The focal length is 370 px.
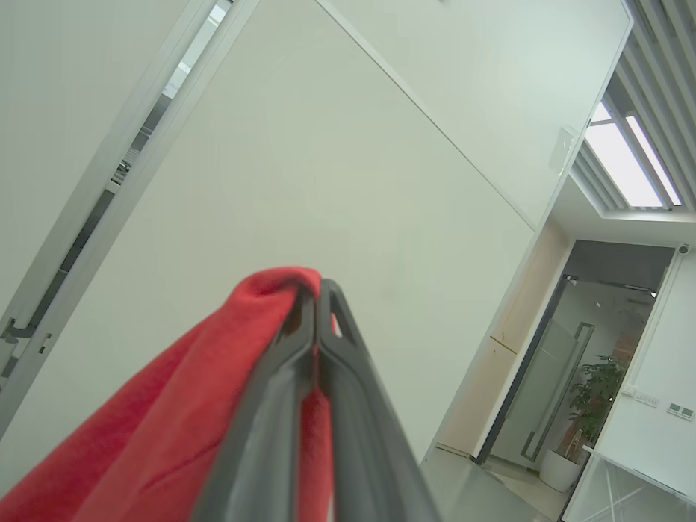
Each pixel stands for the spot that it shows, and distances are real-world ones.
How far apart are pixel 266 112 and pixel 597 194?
3456mm

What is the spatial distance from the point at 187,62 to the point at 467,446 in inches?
174.03

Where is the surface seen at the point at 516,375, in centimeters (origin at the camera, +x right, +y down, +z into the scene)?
(183.5, 126.1, 429.1)

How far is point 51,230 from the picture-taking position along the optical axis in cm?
51.1

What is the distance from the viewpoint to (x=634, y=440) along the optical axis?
3.138m

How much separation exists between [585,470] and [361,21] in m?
3.853

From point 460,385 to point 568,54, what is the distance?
3.523 feet

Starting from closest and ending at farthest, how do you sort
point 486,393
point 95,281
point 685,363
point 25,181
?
point 25,181 → point 95,281 → point 685,363 → point 486,393

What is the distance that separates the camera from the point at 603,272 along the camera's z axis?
4.187 metres

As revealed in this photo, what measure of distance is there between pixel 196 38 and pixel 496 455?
15.895 ft

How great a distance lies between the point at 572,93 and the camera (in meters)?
1.247

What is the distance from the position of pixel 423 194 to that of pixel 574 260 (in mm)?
4208

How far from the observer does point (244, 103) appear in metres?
0.654

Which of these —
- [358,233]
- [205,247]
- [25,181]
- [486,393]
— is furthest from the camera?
[486,393]

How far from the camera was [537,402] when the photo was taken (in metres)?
4.506

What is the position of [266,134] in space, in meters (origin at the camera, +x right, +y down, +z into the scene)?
(-0.157, -0.244, 0.686)

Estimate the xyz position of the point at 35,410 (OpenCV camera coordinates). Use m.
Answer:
(-0.509, 0.246, 0.528)

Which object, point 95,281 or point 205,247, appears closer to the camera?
point 95,281

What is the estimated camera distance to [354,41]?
0.764 metres

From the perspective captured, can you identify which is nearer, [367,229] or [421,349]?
[367,229]

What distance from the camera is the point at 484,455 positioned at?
4108mm

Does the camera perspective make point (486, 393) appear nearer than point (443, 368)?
No

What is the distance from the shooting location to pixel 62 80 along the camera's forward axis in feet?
1.603
